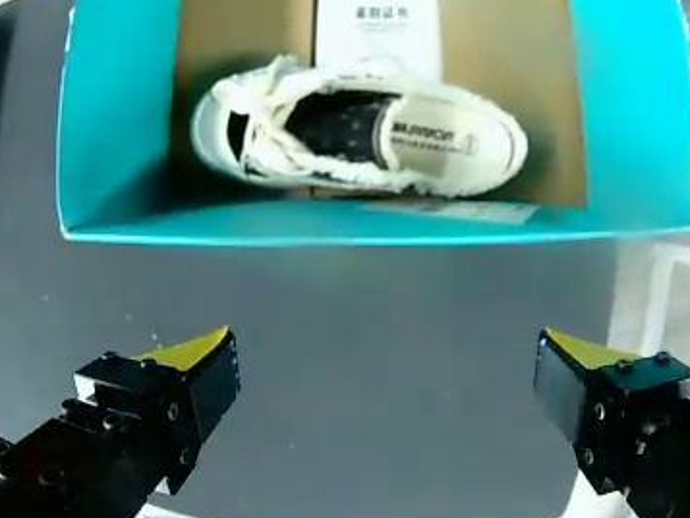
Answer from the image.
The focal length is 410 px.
Q: What's nearer the camera in this picture, point (196, 45) or the white shoe near (360, 132)?
A: The white shoe near (360, 132)
Q: I need the actual distance from point (159, 31) to the white shoe near (360, 132), not the on-screen one. Give it in inches.
A: About 8.6 inches
Q: Point (420, 143) is how far from the camera? Give it in inches.
A: About 11.5 inches
Q: Measure the straight-line distance from point (420, 143) to point (190, 337). Give it in inches.
A: About 11.2 inches
Q: Say which is more distant from the camera: point (171, 230) or point (246, 489).
A: Point (246, 489)
Q: Range to point (190, 337)? Give it in inches.
A: About 15.2 inches
Q: Q: distance between point (246, 489) and point (455, 389)? Give it in inches.
A: About 10.6 inches
Q: How far does the camera sit from point (159, 31)? Give it in inches.
A: About 11.8 inches
